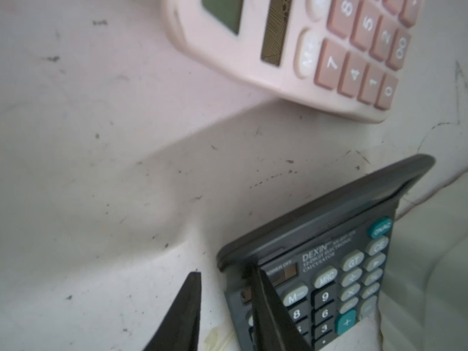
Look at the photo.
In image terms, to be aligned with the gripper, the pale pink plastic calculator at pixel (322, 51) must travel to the left.
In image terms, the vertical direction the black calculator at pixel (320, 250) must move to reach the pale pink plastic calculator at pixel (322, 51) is up.
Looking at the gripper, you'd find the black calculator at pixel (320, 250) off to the right in this shot.
